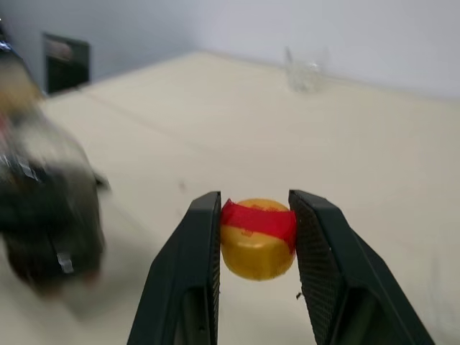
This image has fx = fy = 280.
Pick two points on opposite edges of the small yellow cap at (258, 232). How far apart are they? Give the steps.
Actual size ≈ 2.7 cm
Endpoints: (258, 198), (258, 280)
Size in the image = 280 - 198 = 82 px
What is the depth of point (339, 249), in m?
0.065
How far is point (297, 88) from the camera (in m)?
0.549
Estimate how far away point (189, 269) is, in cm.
6.2
